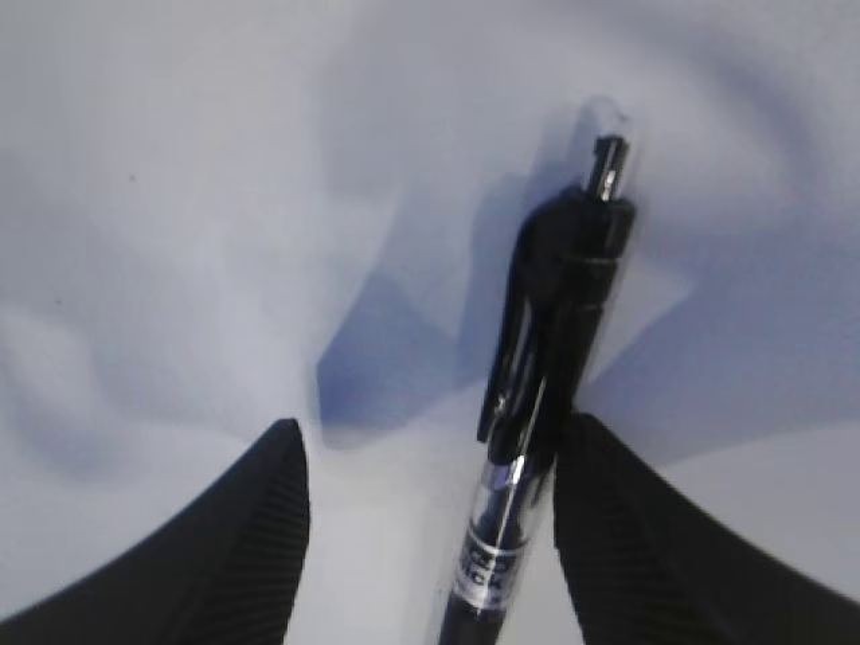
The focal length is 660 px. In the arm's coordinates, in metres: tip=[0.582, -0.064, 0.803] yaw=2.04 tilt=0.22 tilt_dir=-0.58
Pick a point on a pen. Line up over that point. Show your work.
Pen: at (551, 362)
Where the gripper would land: (430, 417)
Gap right in the picture ≈ 0.021 m
Gap up in the picture ≈ 0.021 m
Picture right, in the arm's axes = (cos(yaw), sin(yaw)) = (cos(2.04), sin(2.04)) = (-0.452, 0.892)
Picture up, in the arm's axes = (-sin(yaw), cos(yaw)) = (-0.892, -0.452)
Move = gap right × picture right + gap up × picture up = 0.021 × (-0.452, 0.892) + 0.021 × (-0.892, -0.452) = (-0.028, 0.009) m
Goal = tip + move = (0.582, -0.064) + (-0.028, 0.009) = (0.554, -0.055) m
Distance to move = √((-0.028)² + 0.009²) = 0.029 m
Lined up to begin with (within 0.02 m)? 0.029 ≥ 0.02, so no
